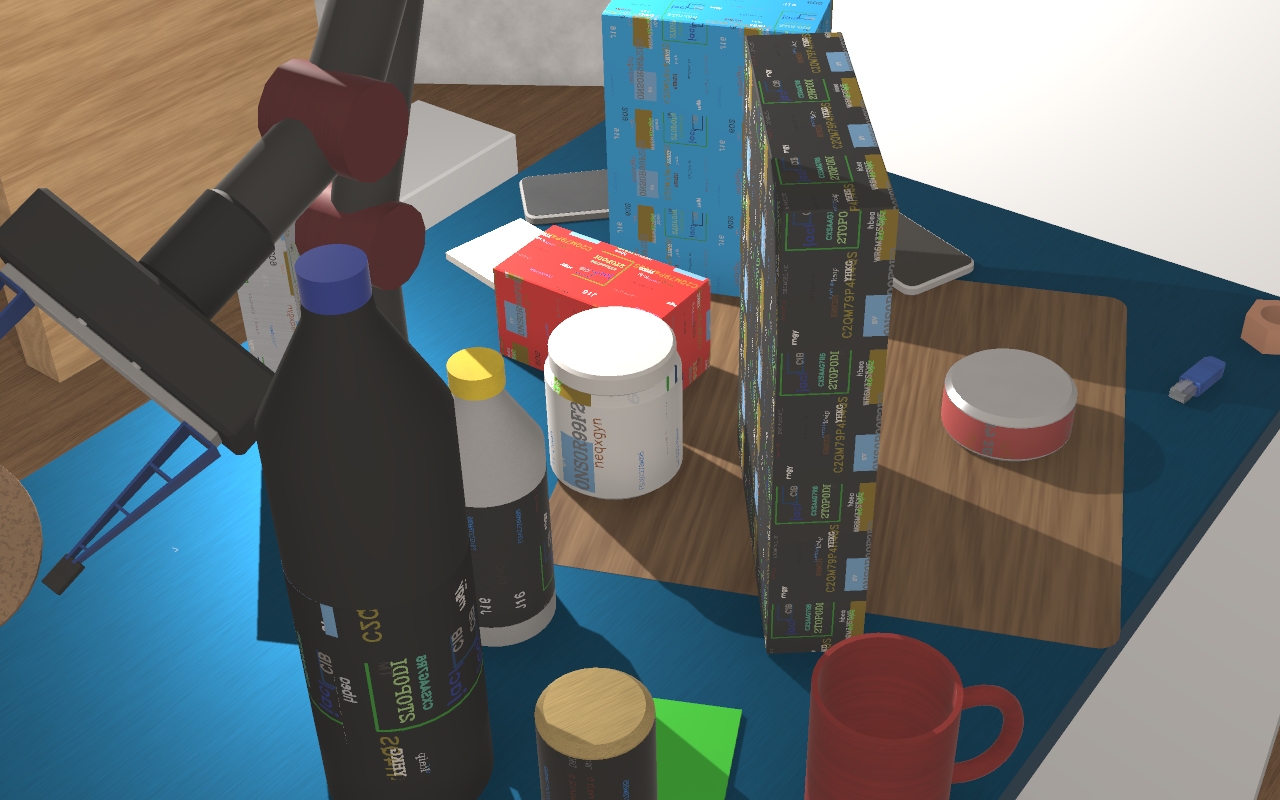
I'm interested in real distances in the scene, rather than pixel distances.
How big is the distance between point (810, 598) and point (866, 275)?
0.209 metres

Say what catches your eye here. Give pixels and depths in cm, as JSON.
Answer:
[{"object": "plug", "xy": [1198, 379], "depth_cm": 110.3}, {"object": "mug", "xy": [895, 706], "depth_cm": 82.9}]

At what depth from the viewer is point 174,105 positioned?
2.664m

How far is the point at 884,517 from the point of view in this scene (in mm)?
1014

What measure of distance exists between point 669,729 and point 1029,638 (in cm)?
21.5

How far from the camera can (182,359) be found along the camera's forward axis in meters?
0.795

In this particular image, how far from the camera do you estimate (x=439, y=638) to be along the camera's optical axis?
76.4 centimetres

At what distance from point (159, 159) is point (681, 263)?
170.3 cm

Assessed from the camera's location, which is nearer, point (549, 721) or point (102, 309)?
point (549, 721)

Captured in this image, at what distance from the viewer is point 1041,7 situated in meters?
1.401

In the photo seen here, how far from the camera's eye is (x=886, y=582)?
967 millimetres

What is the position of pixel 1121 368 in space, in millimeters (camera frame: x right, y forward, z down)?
(333, 1134, -22)

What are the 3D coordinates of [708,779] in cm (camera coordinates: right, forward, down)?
(3.5, 84.8, 19.6)

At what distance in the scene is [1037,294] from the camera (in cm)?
121.1

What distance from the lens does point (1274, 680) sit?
160.7 cm

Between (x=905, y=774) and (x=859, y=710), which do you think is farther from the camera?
(x=859, y=710)

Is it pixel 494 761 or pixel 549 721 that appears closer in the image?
pixel 549 721

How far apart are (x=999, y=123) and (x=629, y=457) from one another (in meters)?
0.648
